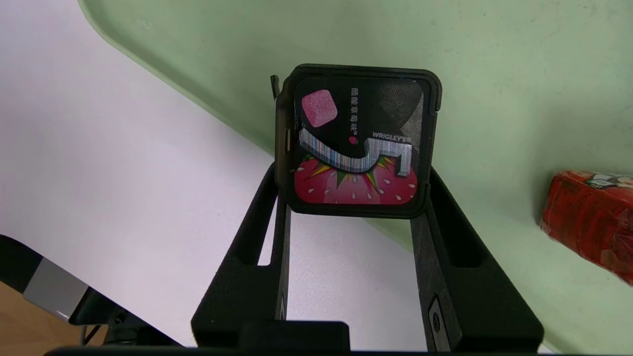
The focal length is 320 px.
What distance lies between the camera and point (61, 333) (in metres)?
1.15

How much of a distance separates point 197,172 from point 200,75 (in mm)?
53

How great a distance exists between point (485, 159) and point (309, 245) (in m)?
0.10

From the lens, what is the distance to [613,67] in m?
0.15

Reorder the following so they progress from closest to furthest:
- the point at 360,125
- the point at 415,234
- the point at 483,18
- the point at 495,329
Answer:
the point at 495,329 < the point at 360,125 < the point at 415,234 < the point at 483,18

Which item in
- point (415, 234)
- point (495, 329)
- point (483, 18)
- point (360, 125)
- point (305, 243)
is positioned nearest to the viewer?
point (495, 329)

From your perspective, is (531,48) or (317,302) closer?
(531,48)

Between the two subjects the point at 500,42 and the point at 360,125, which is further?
the point at 500,42

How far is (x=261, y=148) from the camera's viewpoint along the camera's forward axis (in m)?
0.17

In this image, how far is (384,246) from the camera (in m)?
0.18

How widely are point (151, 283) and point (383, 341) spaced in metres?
0.15

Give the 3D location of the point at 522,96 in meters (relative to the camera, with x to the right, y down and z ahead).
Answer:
(0.100, -0.041, 0.157)

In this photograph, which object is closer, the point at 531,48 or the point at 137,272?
the point at 531,48

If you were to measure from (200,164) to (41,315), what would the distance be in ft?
4.66

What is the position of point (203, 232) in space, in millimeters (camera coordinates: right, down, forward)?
(-67, 30, 187)

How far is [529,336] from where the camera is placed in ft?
0.22

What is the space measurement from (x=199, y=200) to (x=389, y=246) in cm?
11.1

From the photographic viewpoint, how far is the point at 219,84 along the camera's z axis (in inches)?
6.58

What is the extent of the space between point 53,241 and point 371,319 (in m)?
0.20

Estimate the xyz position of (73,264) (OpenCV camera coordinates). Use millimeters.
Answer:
(-153, 53, 199)

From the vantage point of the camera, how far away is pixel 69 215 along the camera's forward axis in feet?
0.63

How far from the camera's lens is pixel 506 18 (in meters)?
0.15

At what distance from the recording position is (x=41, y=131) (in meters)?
0.18
